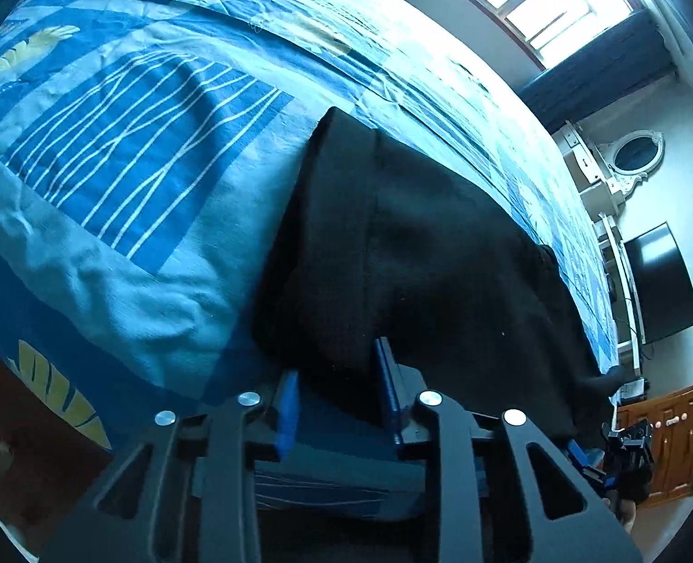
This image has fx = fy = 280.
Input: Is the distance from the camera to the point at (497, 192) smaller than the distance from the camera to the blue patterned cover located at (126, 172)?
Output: no
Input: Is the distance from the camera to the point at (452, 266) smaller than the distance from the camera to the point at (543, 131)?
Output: yes
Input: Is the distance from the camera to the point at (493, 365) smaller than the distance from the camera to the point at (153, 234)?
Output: no
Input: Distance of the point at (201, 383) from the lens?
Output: roughly 9.8cm
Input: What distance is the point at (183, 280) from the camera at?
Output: roughly 10.3cm
